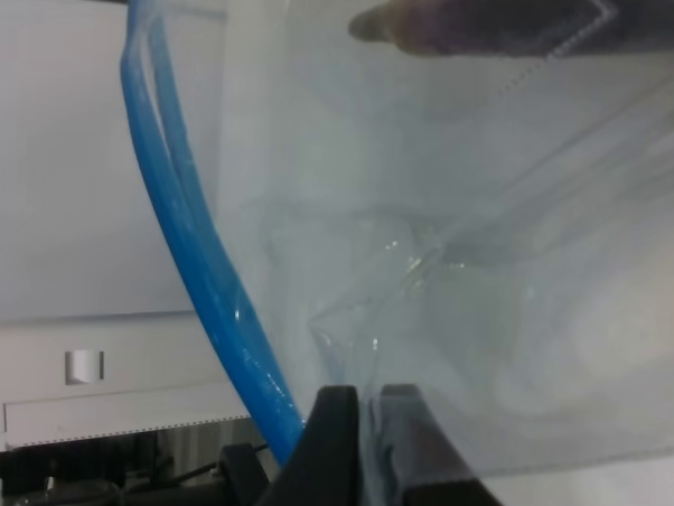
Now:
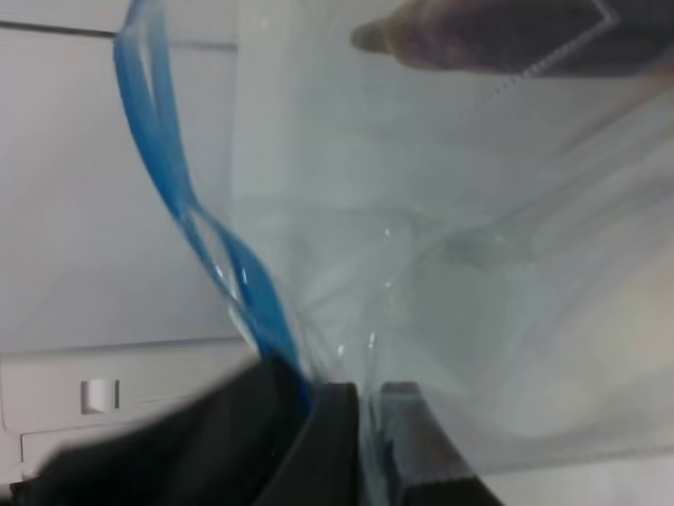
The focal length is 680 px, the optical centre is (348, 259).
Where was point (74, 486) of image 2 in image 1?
on the gripper
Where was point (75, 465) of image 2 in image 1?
on the gripper
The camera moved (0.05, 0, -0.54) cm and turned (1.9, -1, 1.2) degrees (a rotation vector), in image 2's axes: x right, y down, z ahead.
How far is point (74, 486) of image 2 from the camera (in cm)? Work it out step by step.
Match in image 1: it moves with the camera, so can't triangulate
Depth by eye: about 8.4 cm
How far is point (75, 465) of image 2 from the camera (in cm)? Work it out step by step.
Match in image 1: it moves with the camera, so can't triangulate
Depth by eye: about 8.7 cm
